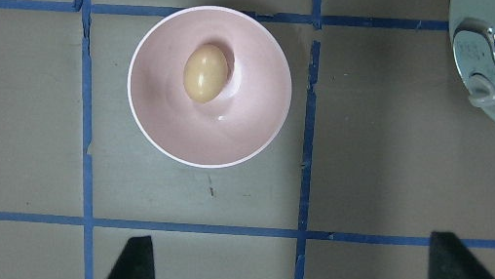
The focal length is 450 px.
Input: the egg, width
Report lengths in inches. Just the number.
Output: 2.0
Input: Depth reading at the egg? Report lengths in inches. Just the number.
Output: 17.0
